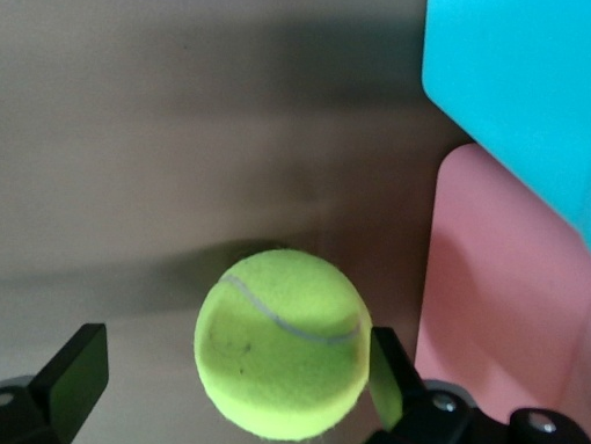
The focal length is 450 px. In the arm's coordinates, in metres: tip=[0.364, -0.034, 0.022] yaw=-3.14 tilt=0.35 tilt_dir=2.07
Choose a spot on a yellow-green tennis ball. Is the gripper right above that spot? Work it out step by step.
Yellow-green tennis ball: at (283, 330)
Spot straight below the gripper: (242, 336)
Gap right in the picture ≈ 0.012 m
Gap up in the picture ≈ 0.014 m
Picture right, in the arm's axes = (cos(yaw), sin(yaw)) = (cos(-3.14), sin(-3.14)) = (-1.000, -0.002)
Picture up, in the arm's axes = (-sin(yaw), cos(yaw)) = (0.002, -1.000)
Move = gap right * picture right + gap up * picture up = 0.012 * (-1.000, -0.002) + 0.014 * (0.002, -1.000) = (-0.012, -0.014) m
Target = tip + move = (0.364, -0.034) + (-0.012, -0.014) = (0.352, -0.048) m
Distance to move = sqrt((-0.012)^2 + (-0.014)^2) = 0.018 m
Lined up (within 0.02 m)? 0.018 < 0.02, so yes
